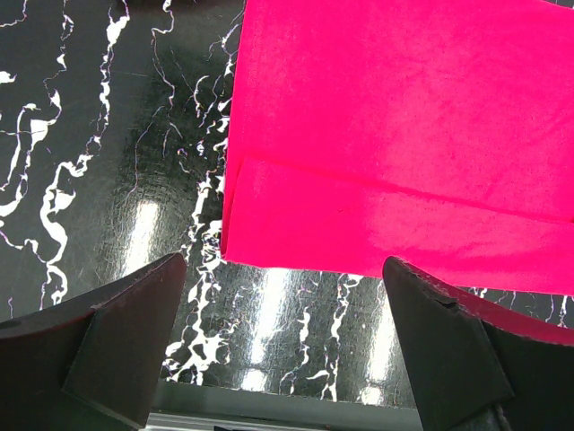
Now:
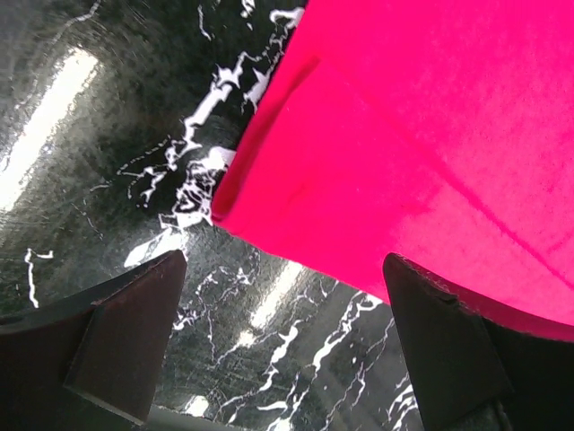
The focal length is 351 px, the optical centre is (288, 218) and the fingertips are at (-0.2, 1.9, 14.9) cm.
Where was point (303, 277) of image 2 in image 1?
[296, 277]
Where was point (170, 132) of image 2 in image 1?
[187, 223]
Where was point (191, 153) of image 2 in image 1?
[201, 230]
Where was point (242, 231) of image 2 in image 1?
[240, 258]
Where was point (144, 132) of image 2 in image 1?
[174, 228]
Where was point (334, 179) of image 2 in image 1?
[284, 212]
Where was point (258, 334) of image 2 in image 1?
[283, 323]
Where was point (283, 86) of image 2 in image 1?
[232, 177]
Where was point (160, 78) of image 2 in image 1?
[173, 200]
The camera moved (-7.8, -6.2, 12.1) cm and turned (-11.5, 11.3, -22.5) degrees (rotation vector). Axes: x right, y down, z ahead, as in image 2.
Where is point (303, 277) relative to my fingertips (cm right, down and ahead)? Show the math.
In image 1: (296, 277)
Lens distortion: small
Corrected for the turn = (296, 277) rotated by (11.5, -11.3, 22.5) degrees = (218, 193)
Shift in x = 218 - 303 = -85 px
Pixels from centre = 218 - 288 = -70 px
Depth = (focal length × move right - pixels from centre × move ahead) / shift = (351 × (-7.8) - (-70) × 12.1) / (-85) = (-2737.8 - (-847)) / (-85) = -1890.8 / (-85) = 22.2 cm
Right of the camera = (x - centre x) × depth / focal length = (303 - 288) × 22.2 / 351 = 0.9 cm
Down from the camera = (y - centre y) × depth / focal length = (277 - 218) × 22.2 / 351 = 3.7 cm
Offset = (right, down, depth) - fingertips = (0.9, 3.7, 22.2) - (-0.2, 1.9, 14.9) = (1.1, 1.8, 7.3) cm
Between the fingers? no
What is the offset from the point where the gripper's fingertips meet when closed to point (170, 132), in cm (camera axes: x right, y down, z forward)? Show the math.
In image 1: (187, 223)
Lens distortion: small
Corrected for the turn = (187, 223) rotated by (11.5, -11.3, 22.5) degrees = (125, 92)
Shift in x = 125 - 170 = -45 px
Pixels from centre = 125 - 288 = -163 px
Depth = (focal length × move right - pixels from centre × move ahead) / shift = (351 × (-7.8) - (-163) × 12.1) / (-45) = (-2737.8 - (-1972.3)) / (-45) = -765.5 / (-45) = 17.0 cm
Right of the camera = (x - centre x) × depth / focal length = (170 - 288) × 17.0 / 351 = -5.7 cm
Down from the camera = (y - centre y) × depth / focal length = (132 - 218) × 17.0 / 351 = -4.2 cm
Offset = (right, down, depth) - fingertips = (-5.7, -4.2, 17.0) - (-0.2, 1.9, 14.9) = (-5.5, -6.1, 2.1) cm
Between the fingers? no
